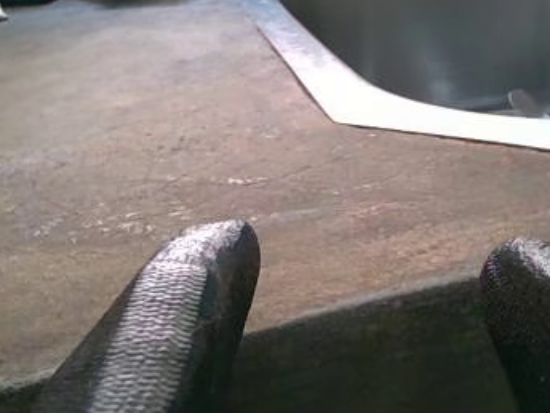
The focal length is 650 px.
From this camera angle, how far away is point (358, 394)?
16.1cm

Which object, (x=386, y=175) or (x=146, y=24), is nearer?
(x=386, y=175)

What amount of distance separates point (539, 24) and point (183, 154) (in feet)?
1.786

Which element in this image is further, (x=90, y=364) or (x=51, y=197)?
(x=51, y=197)

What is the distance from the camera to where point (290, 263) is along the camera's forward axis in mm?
169

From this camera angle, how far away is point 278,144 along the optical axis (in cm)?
23.9

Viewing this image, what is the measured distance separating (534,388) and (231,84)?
0.248m

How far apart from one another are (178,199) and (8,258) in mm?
51

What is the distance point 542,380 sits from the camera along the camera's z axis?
0.265 feet

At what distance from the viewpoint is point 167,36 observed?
1.357 feet

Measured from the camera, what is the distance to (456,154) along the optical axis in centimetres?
21.3

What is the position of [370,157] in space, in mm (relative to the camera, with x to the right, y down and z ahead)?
(32, -16, 219)

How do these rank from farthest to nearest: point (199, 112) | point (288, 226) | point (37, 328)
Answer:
point (199, 112)
point (288, 226)
point (37, 328)

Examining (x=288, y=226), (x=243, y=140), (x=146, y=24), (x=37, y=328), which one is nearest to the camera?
(x=37, y=328)

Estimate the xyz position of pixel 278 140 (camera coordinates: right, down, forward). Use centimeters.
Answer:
(0.2, -2.5, 24.2)

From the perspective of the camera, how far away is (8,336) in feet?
0.512

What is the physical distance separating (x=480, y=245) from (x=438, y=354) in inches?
1.16

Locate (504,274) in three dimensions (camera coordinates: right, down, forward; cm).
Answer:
(3.5, 1.0, 9.6)

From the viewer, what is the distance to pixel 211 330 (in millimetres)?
75

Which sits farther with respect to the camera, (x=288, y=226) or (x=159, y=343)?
(x=288, y=226)

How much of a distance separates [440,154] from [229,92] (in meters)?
0.119

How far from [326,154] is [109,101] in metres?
0.128

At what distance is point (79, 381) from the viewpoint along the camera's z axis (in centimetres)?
6.6
